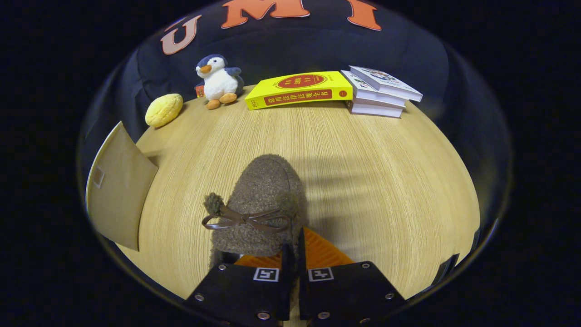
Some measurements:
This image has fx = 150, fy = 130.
Query: Please report the distance between the lens and the fuzzy brown shoe at (263, 204). In cm, please. Roughly is fine. Say it as you would aloud.
Result: Thirteen centimetres.
Query: Which is the more faraway one, the bench at (386, 181) or the plush penguin at (219, 81)?
Result: The plush penguin.
Query: depth of the yellow book at (299, 90)
In cm, please. Roughly is fine. Say it as you would aloud.
Result: Thirty centimetres.
Query: From this vantage point, how far off is the spot at pixel (200, 104) in cm? Roughly is fine. Say it as you would aloud.
Result: Forty-five centimetres.
Query: What's the distance to the thin bow at (245, 219) from the camera position in cm? Roughly is fine. Say it as you would aloud.
Result: Eleven centimetres.
Query: What distance is the spot at pixel (292, 105) from the camera at in cm? Roughly is fine. Say it as you would aloud.
Result: Thirty-six centimetres.
Query: Identify the one closer to the camera: the spot at pixel (360, 254) or the spot at pixel (287, 96).
Result: The spot at pixel (360, 254).
